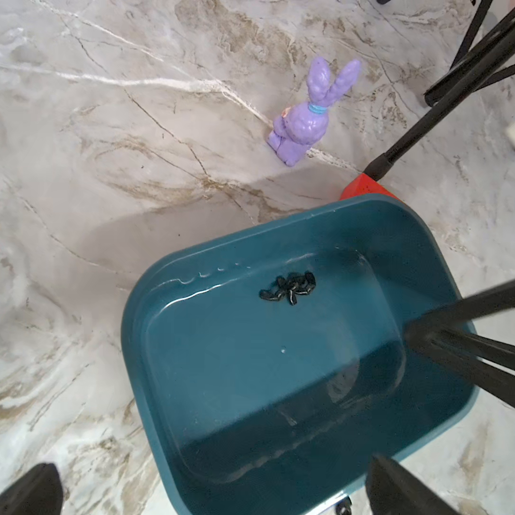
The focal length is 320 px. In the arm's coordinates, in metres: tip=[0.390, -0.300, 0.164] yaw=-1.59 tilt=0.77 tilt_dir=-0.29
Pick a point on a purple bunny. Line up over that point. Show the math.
Purple bunny: at (300, 125)
Where the gripper would land: (164, 426)
Offset right in the image ~ 0.095 m
Offset up in the image ~ 0.216 m
Image right, in the arm's axes = (cos(yaw), sin(yaw)) = (cos(-1.59), sin(-1.59)) = (-0.019, -1.000)
Image up, in the arm's axes = (-sin(yaw), cos(yaw)) = (1.000, -0.019)
Move = offset right * image right + offset up * image up = 0.095 * (-0.019, -1.000) + 0.216 * (1.000, -0.019) = (0.214, -0.099) m
Goal = tip + move = (0.390, -0.300) + (0.214, -0.099) = (0.604, -0.399) m
Length of the move = sqrt(0.214**2 + (-0.099)**2) = 0.236 m
Already lined up (within 0.02 m)? 0.236 >= 0.02, so no
